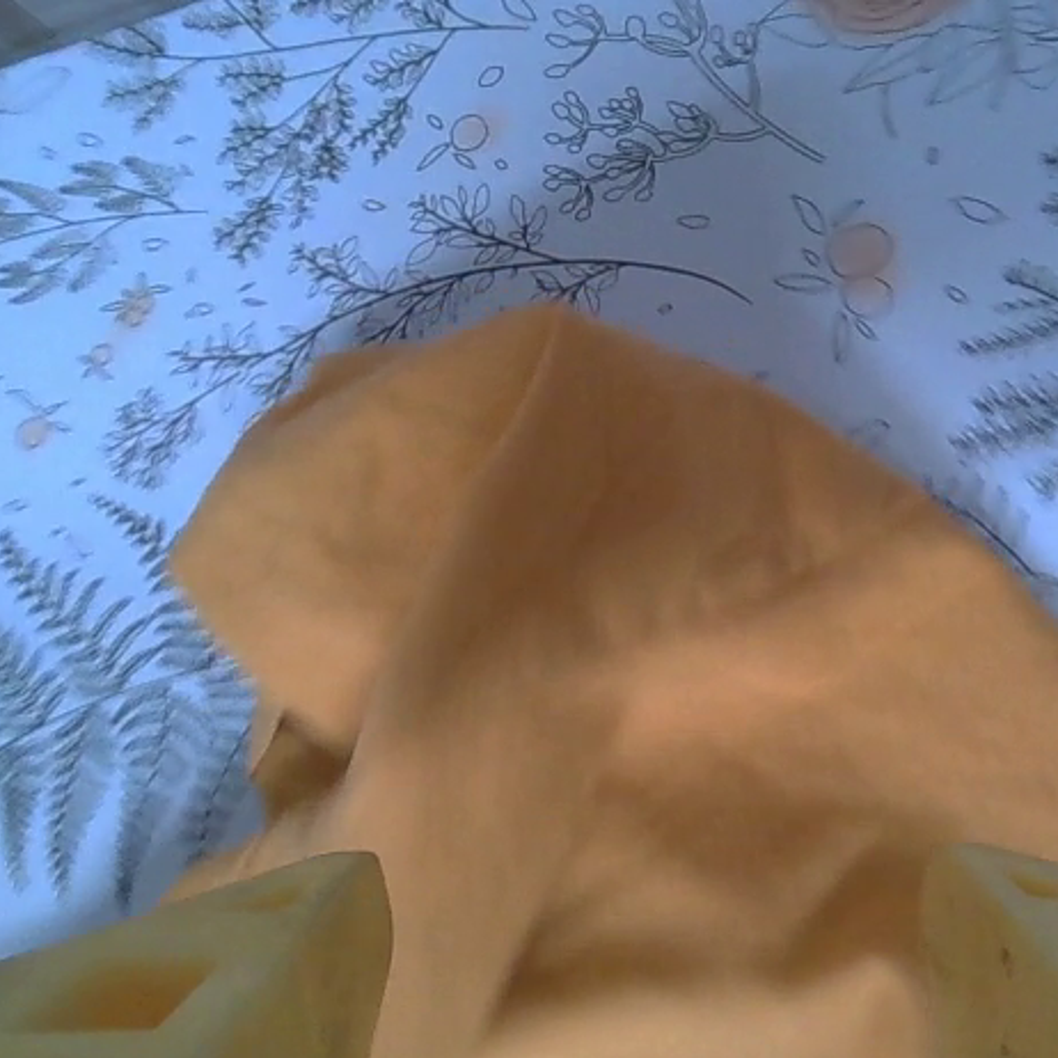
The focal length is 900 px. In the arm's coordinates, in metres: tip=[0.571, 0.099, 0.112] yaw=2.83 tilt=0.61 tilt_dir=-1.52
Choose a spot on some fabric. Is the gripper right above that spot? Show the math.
Fabric: at (665, 681)
Going straight down, the gripper lands at: (741, 795)
Error right in the image: about -0.012 m
Error up in the image: about 0.020 m
Image right, in the arm's axes = (cos(yaw), sin(yaw)) = (cos(2.83), sin(2.83)) = (-0.952, 0.307)
Image up, in the arm's axes = (-sin(yaw), cos(yaw)) = (-0.307, -0.952)
Move = error right * image right + error up * image up = -0.012 * (-0.952, 0.307) + 0.020 * (-0.307, -0.952) = (0.005, -0.023) m
New position = tip + move = (0.571, 0.099) + (0.005, -0.023) = (0.576, 0.076) m
Length of the move = sqrt(0.005^2 + (-0.023)^2) = 0.024 m
Lined up (within 0.02 m)? 0.024 >= 0.02, so no
